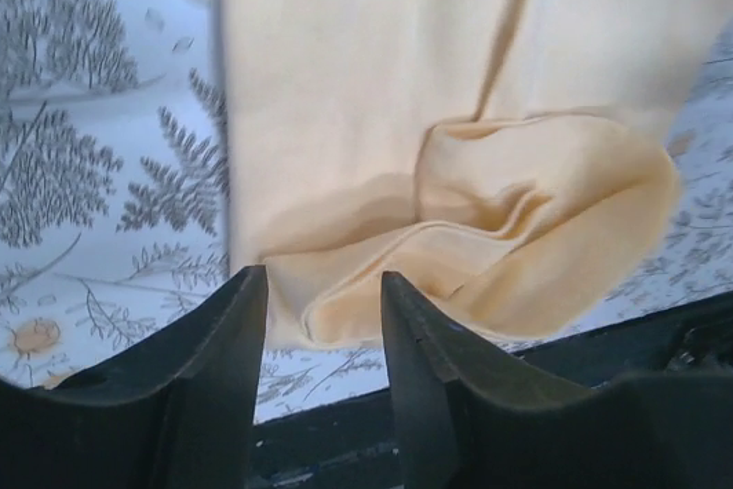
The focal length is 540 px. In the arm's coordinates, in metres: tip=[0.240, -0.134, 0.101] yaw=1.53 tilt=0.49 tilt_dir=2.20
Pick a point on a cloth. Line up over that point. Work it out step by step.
Cloth: at (465, 58)
Spot straight below the gripper: (245, 158)
Error right in the image ≈ 0.094 m
Error up in the image ≈ 0.030 m
Image right, in the arm's axes = (cos(yaw), sin(yaw)) = (cos(1.53), sin(1.53)) = (0.041, 0.999)
Image up, in the arm's axes = (-sin(yaw), cos(yaw)) = (-0.999, 0.041)
Move = error right · image right + error up · image up = 0.094 · (0.041, 0.999) + 0.030 · (-0.999, 0.041) = (-0.026, 0.095) m
Goal = tip + move = (0.240, -0.134) + (-0.026, 0.095) = (0.214, -0.039) m
Distance to move = √((-0.026)² + 0.095²) = 0.098 m
Lined up to begin with (within 0.02 m)? 0.098 ≥ 0.02, so no
